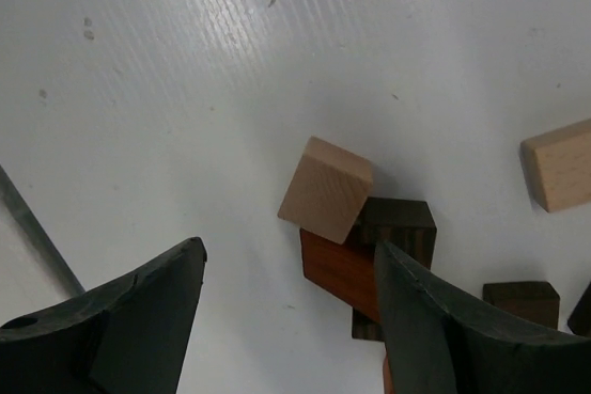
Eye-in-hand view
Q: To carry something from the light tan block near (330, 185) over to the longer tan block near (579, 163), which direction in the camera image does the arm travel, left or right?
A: Right.
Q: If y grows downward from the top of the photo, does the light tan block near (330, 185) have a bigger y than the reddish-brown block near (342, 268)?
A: No.
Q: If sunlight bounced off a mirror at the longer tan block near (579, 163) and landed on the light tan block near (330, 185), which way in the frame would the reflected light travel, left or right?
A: Left.
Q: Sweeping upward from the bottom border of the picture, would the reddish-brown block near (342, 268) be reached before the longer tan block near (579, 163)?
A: Yes.
